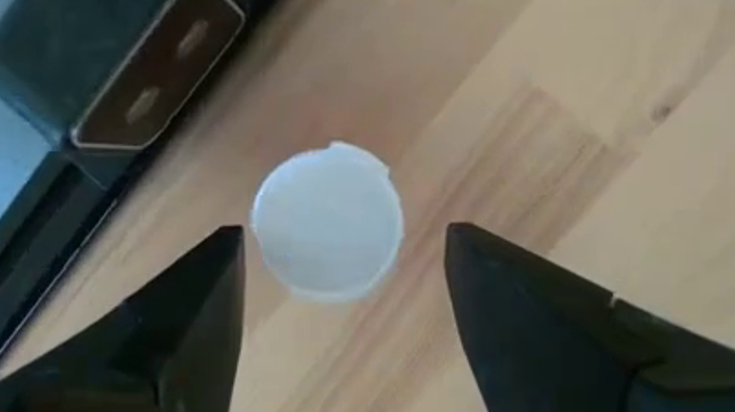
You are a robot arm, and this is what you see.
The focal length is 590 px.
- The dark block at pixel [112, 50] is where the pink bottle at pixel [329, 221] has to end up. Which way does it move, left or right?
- Left.
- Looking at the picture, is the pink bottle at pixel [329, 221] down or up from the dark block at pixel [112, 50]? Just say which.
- Down.
